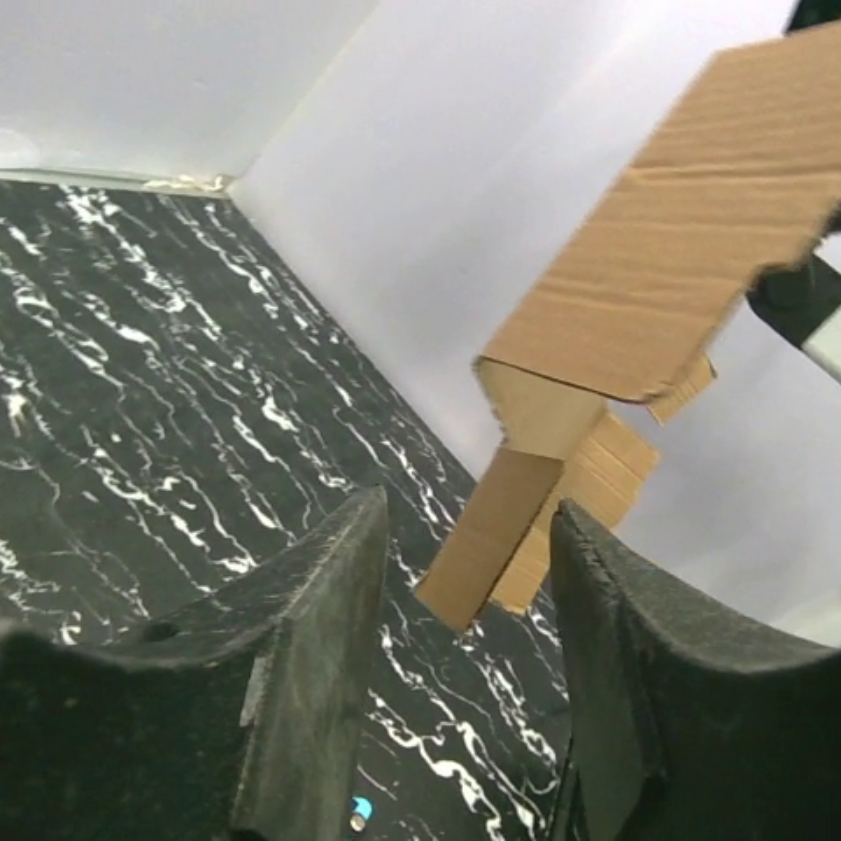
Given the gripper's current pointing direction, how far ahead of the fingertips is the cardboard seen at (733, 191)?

3.3 cm

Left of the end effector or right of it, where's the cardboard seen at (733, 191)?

right

